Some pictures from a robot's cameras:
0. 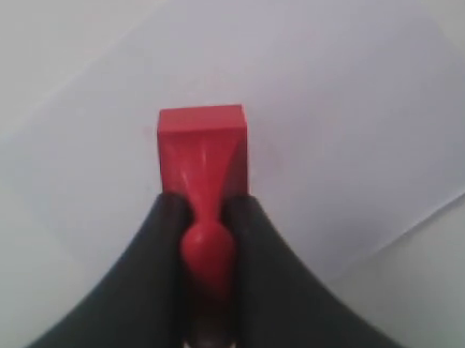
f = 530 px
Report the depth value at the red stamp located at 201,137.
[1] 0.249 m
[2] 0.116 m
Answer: [2]
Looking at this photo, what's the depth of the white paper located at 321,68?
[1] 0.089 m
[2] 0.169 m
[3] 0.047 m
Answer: [2]
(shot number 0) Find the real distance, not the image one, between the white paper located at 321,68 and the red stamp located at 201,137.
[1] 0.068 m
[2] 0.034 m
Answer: [1]
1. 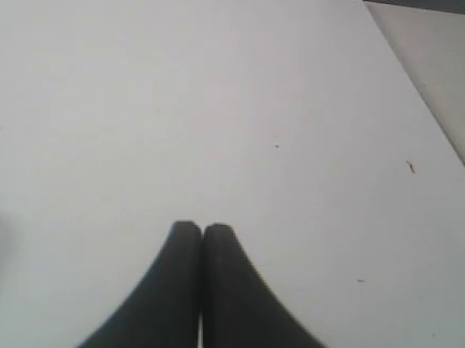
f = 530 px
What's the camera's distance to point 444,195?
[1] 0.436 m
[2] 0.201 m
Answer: [1]
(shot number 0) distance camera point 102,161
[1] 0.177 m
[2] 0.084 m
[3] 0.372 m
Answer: [1]
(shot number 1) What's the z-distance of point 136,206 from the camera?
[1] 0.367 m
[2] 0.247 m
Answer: [1]
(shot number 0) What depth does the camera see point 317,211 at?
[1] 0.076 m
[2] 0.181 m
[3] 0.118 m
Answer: [2]
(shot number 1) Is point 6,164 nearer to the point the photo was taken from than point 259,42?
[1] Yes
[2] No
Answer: [1]
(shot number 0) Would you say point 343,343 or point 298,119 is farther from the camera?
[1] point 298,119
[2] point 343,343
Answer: [1]
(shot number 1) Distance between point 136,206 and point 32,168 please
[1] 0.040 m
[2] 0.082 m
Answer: [2]
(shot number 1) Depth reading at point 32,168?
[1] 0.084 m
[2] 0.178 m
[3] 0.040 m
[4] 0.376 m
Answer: [4]
